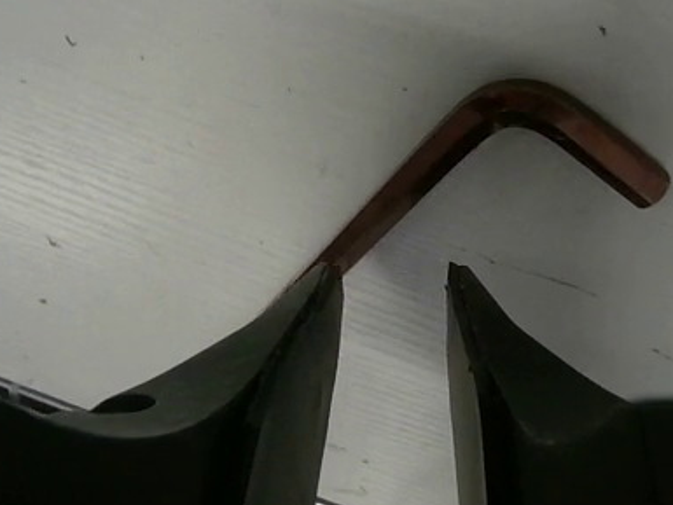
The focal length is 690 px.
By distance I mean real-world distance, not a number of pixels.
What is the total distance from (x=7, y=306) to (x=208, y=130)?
0.438ft

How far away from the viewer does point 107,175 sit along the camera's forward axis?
18.5 centimetres

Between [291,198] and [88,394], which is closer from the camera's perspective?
[291,198]

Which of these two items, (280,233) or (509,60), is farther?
(280,233)

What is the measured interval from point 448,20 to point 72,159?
111 mm

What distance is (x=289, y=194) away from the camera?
166 mm

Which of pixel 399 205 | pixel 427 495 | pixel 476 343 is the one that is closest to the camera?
pixel 476 343

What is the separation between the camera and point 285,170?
161mm

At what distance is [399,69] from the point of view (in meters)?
0.131

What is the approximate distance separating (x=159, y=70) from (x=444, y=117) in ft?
0.211

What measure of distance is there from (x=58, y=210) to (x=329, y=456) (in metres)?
0.123

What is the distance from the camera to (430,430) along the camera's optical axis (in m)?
0.217

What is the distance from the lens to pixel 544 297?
0.525ft

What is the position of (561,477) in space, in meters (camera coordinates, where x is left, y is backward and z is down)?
(-0.016, -0.048, 0.016)

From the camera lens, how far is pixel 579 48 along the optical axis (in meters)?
0.115

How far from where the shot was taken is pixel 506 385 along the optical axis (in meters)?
0.083

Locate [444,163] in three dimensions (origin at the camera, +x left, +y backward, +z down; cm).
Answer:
(-2.3, -14.0, -1.9)

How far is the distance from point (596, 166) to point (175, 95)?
0.093 meters

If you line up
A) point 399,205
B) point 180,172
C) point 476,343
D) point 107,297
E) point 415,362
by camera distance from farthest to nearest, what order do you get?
point 107,297 → point 415,362 → point 180,172 → point 399,205 → point 476,343

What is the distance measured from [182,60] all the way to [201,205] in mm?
42

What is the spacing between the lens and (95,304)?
233mm

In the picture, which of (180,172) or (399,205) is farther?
(180,172)

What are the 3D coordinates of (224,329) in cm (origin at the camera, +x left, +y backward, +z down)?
(3.3, -21.7, 2.3)
